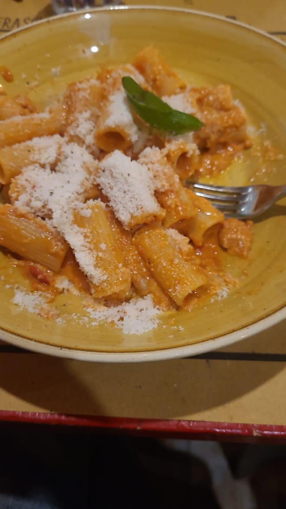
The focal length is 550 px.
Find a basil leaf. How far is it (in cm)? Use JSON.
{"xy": [157, 110], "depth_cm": 28.2}
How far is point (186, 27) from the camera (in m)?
0.337
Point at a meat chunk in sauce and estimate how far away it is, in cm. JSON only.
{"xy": [236, 236], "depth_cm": 27.6}
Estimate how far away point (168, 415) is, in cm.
24.5
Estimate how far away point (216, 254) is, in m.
0.287
